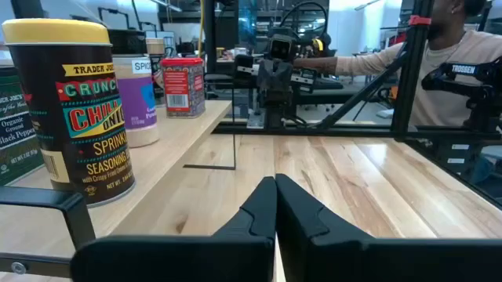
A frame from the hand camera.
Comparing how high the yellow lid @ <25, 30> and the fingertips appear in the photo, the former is higher.
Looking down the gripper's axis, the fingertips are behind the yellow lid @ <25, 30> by 1.7 in.
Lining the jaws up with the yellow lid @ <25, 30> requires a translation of 5.0 in left and 2.6 in up.
